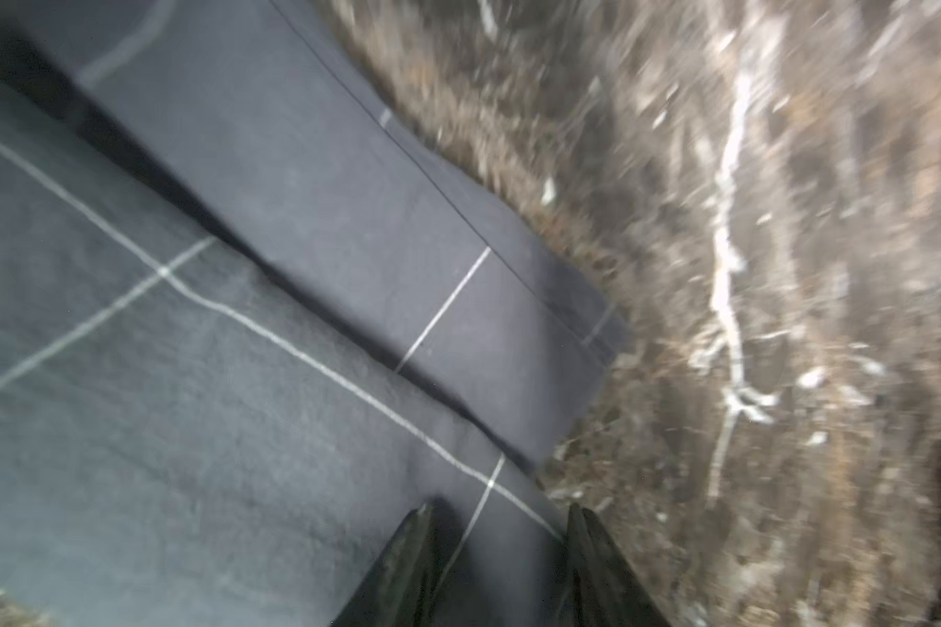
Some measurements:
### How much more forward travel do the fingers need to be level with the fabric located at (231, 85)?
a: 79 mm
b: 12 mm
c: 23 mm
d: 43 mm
d: 43 mm

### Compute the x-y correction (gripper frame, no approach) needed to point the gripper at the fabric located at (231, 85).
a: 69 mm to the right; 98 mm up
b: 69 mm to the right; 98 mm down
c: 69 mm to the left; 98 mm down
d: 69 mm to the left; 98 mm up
d: 69 mm to the left; 98 mm up

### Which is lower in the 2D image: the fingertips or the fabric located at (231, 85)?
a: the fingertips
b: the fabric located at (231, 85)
a: the fingertips

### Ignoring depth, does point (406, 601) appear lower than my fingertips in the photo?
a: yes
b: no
a: yes

